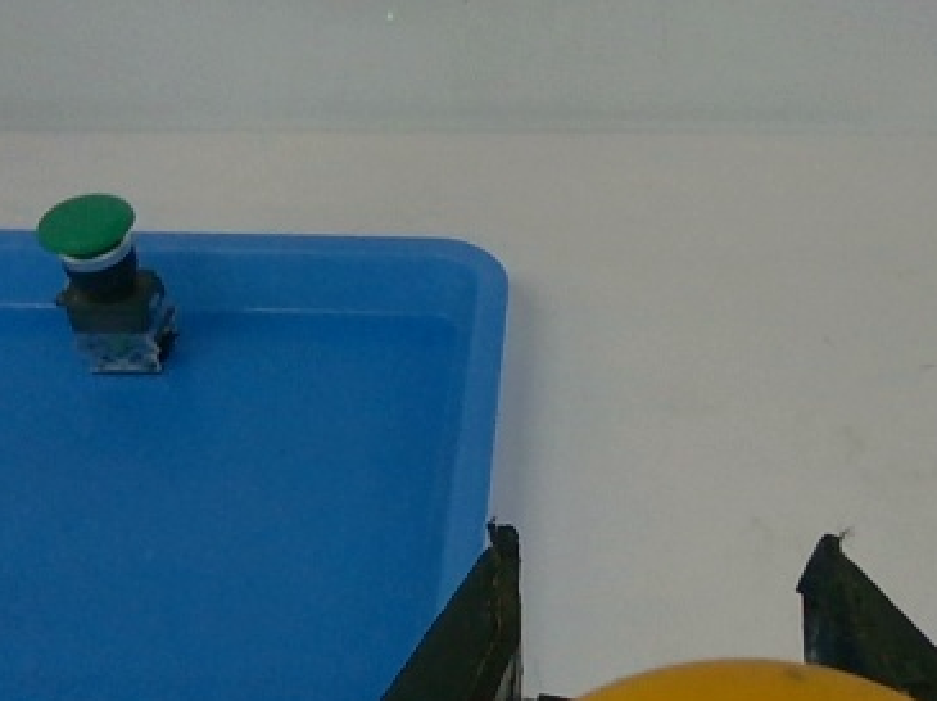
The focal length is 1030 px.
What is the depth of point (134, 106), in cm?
63.2
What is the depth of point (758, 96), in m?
0.634
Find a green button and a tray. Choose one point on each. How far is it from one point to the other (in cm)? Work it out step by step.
Green button: at (83, 224), depth ~ 40.9 cm
Tray: at (16, 568), depth ~ 38.0 cm
Offset in the image plane ~ 13.2 cm
Depth offset = 40.9 - 38.0 = 2.9 cm
Straight-line distance = sqrt(offset in the image plane**2 + depth offset**2) = sqrt(13.2**2 + 2.9**2) = 13.5 cm
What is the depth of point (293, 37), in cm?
61.3
